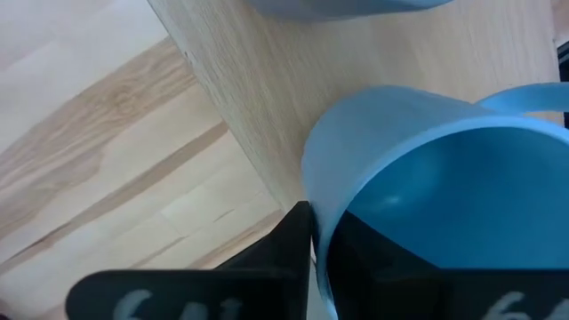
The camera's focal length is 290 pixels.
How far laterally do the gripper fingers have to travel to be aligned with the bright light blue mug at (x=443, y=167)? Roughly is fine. right by 7 centimetres
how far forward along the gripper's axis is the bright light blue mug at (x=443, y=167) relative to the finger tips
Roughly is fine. roughly 4 centimetres
